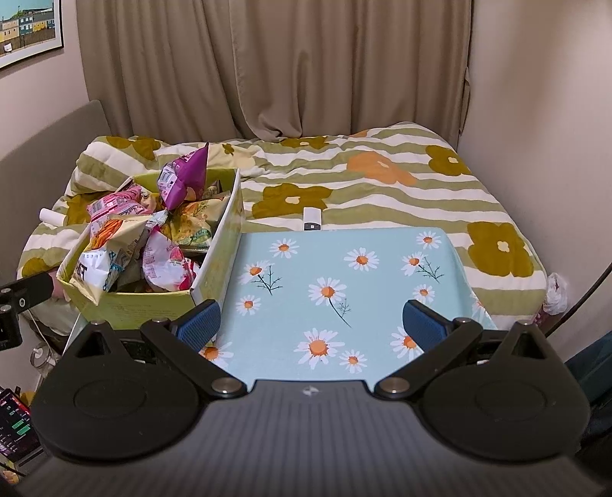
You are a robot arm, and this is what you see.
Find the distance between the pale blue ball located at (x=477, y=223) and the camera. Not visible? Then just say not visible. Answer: not visible
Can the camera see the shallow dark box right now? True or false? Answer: False
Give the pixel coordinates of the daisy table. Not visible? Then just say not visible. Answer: (x=344, y=275)
